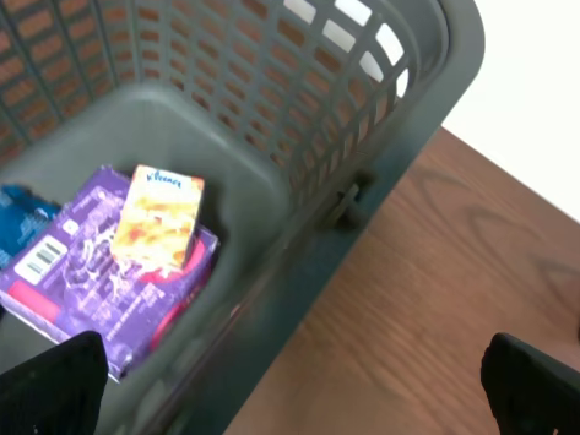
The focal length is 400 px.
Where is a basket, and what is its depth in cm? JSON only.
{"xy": [424, 80], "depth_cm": 20.1}
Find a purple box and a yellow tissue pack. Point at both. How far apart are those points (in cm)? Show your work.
Purple box: pixel (82, 294), depth ~ 28.8 cm
Yellow tissue pack: pixel (161, 221), depth ~ 30.0 cm
Difference across the image ~ 7.6 cm
Depth difference = 30.0 - 28.8 = 1.2 cm
Straight-line distance = sqrt(difference across the image**2 + depth difference**2) = sqrt(7.6**2 + 1.2**2) = 7.7 cm
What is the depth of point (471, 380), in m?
0.43
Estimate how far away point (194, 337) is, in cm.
35.1
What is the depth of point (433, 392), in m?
0.42
